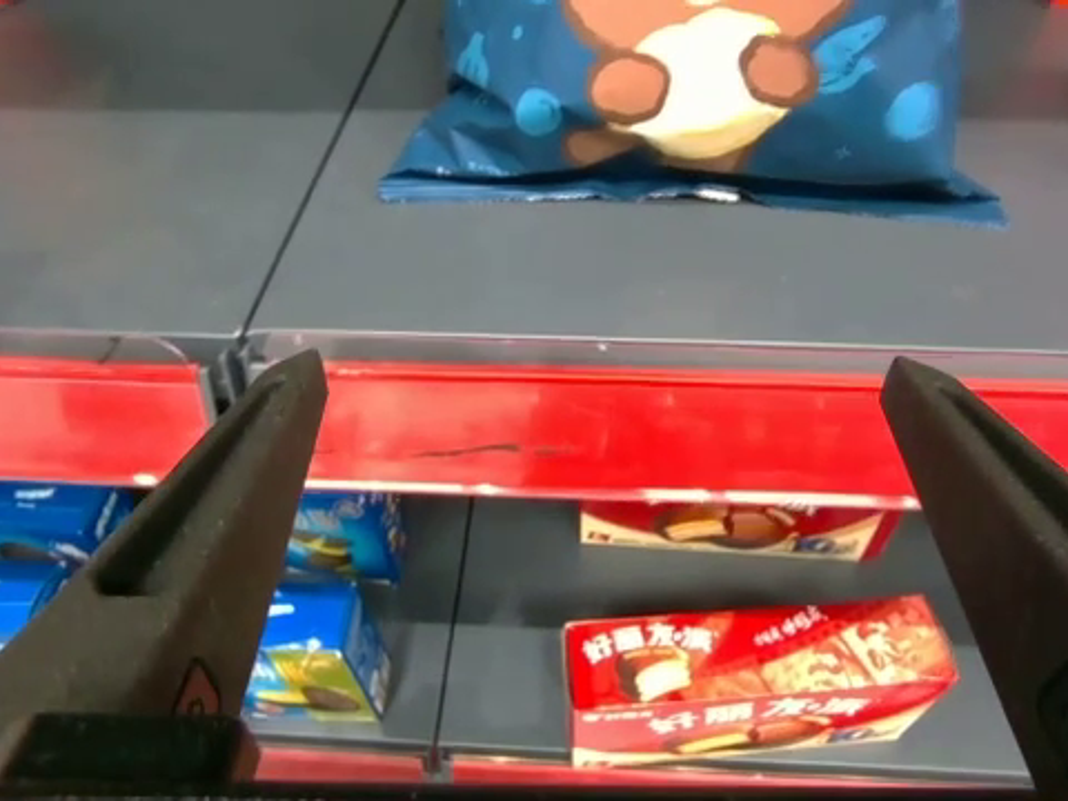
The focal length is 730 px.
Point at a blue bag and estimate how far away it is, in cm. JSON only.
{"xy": [770, 101], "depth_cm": 21.1}
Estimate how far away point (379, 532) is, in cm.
54.1
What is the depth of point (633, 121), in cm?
21.7
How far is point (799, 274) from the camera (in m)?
0.222
